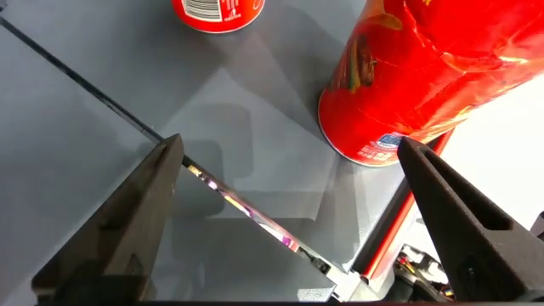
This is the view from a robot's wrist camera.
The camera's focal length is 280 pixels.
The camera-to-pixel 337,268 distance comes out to 146 mm.
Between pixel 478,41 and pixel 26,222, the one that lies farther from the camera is pixel 26,222.
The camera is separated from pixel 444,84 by 88 mm.
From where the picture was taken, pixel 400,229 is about 154 mm away.
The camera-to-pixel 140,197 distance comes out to 84 mm.
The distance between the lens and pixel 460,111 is 101 mm.
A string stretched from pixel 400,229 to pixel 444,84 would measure 93 mm.
